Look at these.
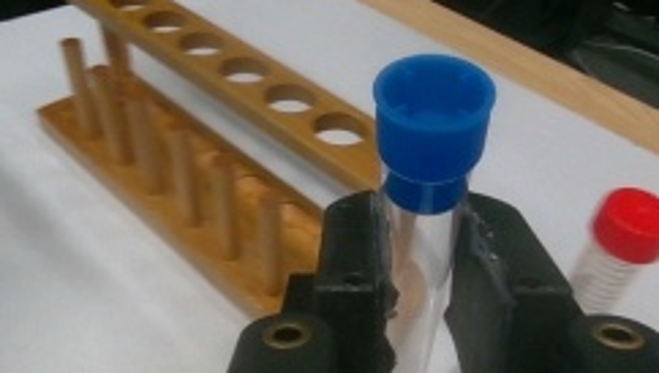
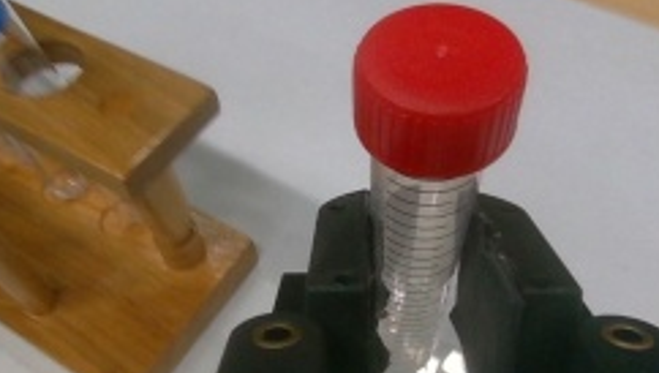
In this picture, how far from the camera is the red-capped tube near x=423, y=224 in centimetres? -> Roughly 8.1 cm.
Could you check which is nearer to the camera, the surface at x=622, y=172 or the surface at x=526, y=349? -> The surface at x=526, y=349.
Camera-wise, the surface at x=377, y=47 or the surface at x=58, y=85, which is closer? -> The surface at x=377, y=47.
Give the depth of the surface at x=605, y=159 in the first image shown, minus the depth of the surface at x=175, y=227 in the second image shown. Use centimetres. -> 20.1 cm.
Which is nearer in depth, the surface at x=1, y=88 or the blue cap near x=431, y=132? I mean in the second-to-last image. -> The blue cap near x=431, y=132.
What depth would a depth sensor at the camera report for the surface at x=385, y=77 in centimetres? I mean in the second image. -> Roughly 5.6 cm.
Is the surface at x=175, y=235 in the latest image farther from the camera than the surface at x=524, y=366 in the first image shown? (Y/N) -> Y.
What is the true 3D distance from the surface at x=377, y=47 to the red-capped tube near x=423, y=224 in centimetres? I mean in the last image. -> Roughly 3.1 cm.
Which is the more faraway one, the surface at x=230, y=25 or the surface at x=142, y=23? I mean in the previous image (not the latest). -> The surface at x=230, y=25.
